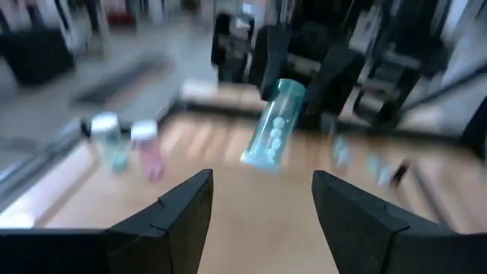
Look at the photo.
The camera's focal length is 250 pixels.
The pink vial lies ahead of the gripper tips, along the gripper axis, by 0.138 metres.
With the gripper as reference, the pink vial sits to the left.
